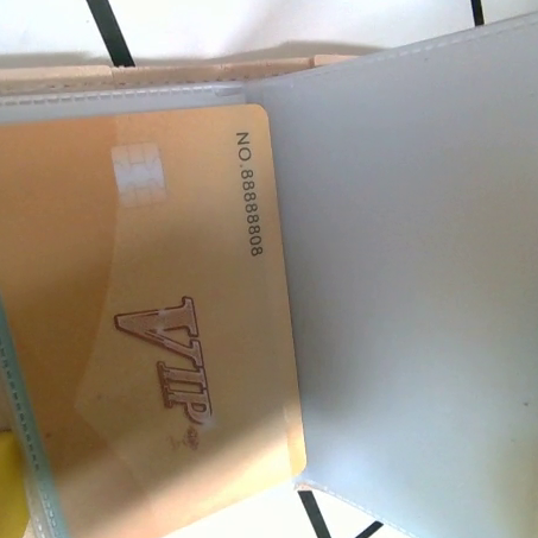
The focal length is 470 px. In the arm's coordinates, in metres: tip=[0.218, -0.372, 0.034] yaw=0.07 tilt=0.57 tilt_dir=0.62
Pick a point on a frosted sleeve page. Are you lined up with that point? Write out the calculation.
Frosted sleeve page: pixel (430, 293)
Going straight down, the gripper lands at: (242, 429)
Gap right in the picture ≈ 0.016 m
Gap up in the picture ≈ 0.035 m
Picture right, in the arm's axes = (cos(yaw), sin(yaw)) = (cos(0.07), sin(0.07)) = (0.998, 0.070)
Picture up, in the arm's axes = (-sin(yaw), cos(yaw)) = (-0.070, 0.998)
Move = gap right * picture right + gap up * picture up = 0.016 * (0.998, 0.070) + 0.035 * (-0.070, 0.998) = (0.014, 0.036) m
New position = tip + move = (0.218, -0.372) + (0.014, 0.036) = (0.232, -0.336) m
Length of the move = sqrt(0.014^2 + 0.036^2) = 0.039 m
Lined up (within 0.02 m)? 0.039 >= 0.02, so no
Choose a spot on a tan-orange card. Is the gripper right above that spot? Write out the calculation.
Tan-orange card: pixel (134, 340)
Going straight down, the gripper lands at: (242, 429)
Gap right in the picture ≈ -0.022 m
Gap up in the picture ≈ 0.024 m
Picture right, in the arm's axes = (cos(yaw), sin(yaw)) = (cos(0.07), sin(0.07)) = (0.998, 0.070)
Picture up, in the arm's axes = (-sin(yaw), cos(yaw)) = (-0.070, 0.998)
Move = gap right * picture right + gap up * picture up = -0.022 * (0.998, 0.070) + 0.024 * (-0.070, 0.998) = (-0.024, 0.022) m
New position = tip + move = (0.218, -0.372) + (-0.024, 0.022) = (0.194, -0.350) m
Length of the move = sqrt((-0.024)^2 + 0.022^2) = 0.033 m
Lined up (within 0.02 m)? 0.033 >= 0.02, so no
